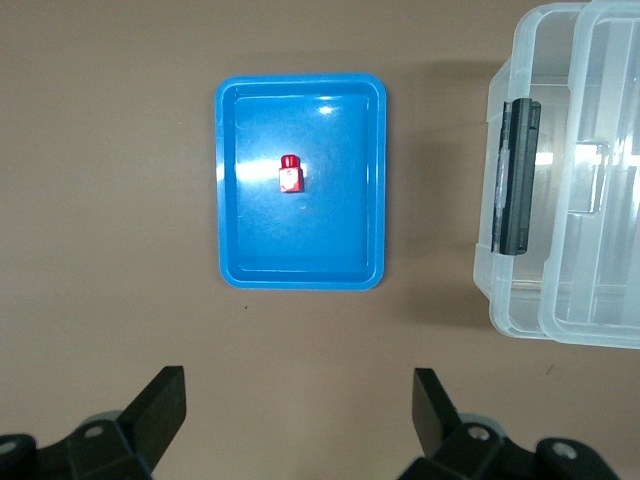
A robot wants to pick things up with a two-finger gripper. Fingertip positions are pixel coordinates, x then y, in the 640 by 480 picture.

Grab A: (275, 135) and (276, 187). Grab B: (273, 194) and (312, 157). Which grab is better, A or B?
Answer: B

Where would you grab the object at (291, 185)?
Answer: [[275, 175], [309, 173]]

